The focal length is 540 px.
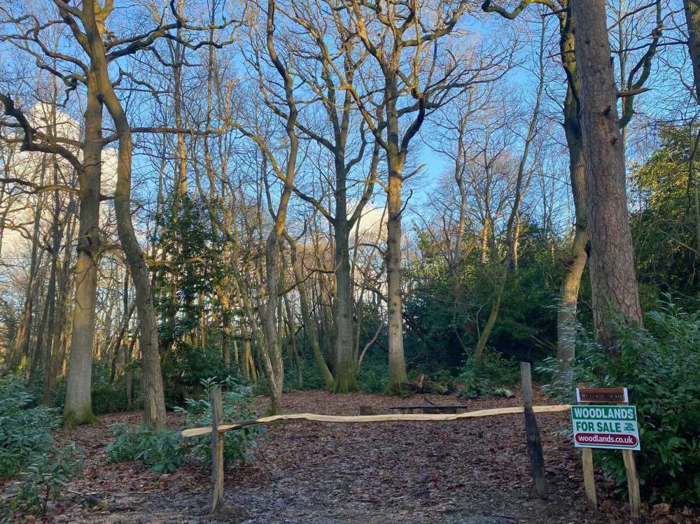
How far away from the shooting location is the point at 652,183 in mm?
15961

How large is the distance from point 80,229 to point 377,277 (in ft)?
41.5

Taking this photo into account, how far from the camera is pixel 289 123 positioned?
1284 cm

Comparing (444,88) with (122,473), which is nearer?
(122,473)

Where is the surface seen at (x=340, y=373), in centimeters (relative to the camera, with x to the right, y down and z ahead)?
(-34, 398, 1919)

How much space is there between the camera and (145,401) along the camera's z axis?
10141mm

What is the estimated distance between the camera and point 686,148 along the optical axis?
13883mm

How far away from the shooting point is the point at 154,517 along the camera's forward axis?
590cm

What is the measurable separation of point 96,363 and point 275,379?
552 inches

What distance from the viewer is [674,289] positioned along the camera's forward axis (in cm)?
1477

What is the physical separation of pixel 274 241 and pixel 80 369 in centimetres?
677

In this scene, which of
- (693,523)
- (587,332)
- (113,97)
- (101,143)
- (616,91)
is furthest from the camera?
(101,143)

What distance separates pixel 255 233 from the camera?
23406mm

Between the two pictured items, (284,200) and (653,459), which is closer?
(653,459)

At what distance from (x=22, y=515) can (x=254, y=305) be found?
16.6 meters

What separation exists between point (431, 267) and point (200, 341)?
35.4 feet

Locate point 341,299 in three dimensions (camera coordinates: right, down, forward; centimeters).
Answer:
(-28, 131, 1889)

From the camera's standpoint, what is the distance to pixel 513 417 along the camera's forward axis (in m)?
10.9

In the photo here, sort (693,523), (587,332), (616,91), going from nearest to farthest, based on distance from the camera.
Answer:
(693,523) → (587,332) → (616,91)

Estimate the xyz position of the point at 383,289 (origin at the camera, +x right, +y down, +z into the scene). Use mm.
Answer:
(2020, 1624, 31906)

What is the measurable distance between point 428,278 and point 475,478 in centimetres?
1739

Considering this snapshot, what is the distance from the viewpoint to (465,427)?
10555mm

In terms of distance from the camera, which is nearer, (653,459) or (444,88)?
(653,459)
